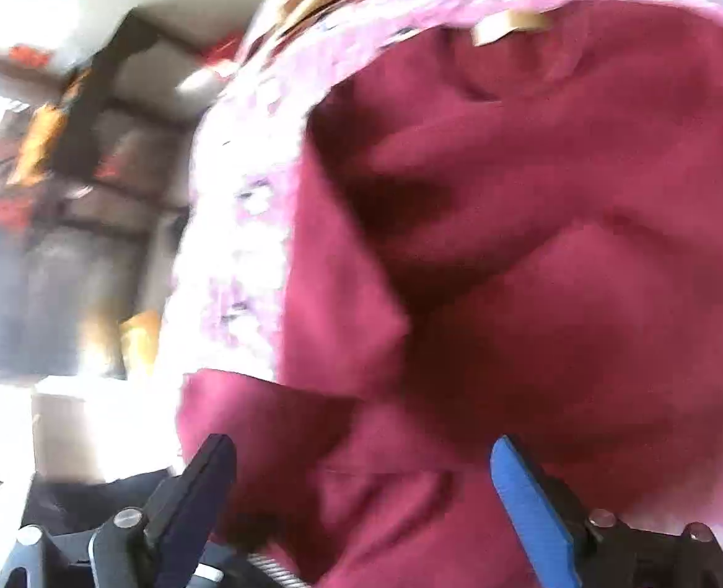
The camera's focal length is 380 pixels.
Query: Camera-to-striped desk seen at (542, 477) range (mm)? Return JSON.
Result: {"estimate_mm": null}
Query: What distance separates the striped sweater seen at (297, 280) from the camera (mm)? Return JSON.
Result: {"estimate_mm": null}
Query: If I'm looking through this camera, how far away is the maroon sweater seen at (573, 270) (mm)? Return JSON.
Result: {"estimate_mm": 187}
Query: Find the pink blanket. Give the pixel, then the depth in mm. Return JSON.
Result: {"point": [245, 245], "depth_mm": 391}
